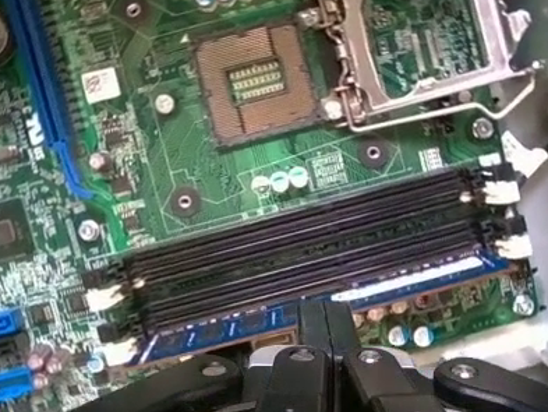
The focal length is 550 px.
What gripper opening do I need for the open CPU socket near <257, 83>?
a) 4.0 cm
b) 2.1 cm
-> a)
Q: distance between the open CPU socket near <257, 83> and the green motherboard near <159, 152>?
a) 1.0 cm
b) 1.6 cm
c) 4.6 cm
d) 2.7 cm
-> c)
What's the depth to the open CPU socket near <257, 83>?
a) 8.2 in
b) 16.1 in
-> a)
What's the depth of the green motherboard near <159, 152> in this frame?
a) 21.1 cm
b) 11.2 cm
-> a)
